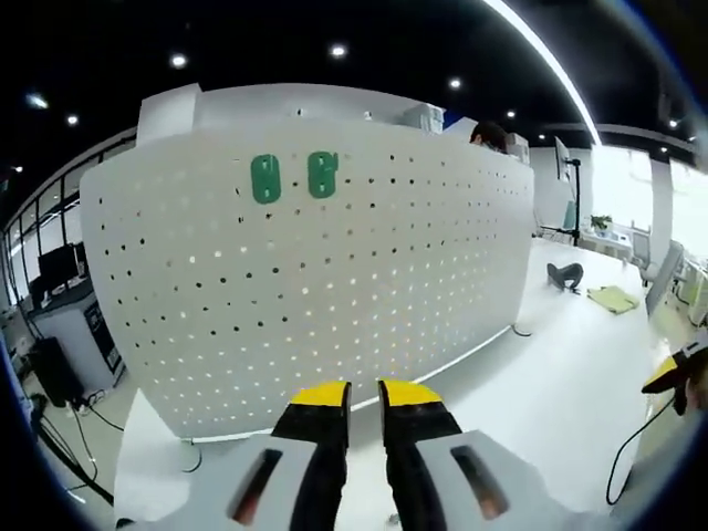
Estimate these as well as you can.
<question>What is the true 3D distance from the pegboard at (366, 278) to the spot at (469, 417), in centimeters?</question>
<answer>25.4 cm</answer>
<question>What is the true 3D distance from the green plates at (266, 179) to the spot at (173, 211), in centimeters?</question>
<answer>9.1 cm</answer>
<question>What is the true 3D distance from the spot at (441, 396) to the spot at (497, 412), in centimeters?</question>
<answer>9.5 cm</answer>
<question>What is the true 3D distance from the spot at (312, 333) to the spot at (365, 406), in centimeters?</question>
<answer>16.2 cm</answer>
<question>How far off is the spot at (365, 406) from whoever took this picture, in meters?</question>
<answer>0.310 m</answer>
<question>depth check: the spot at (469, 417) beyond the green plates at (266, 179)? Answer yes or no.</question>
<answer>Yes</answer>
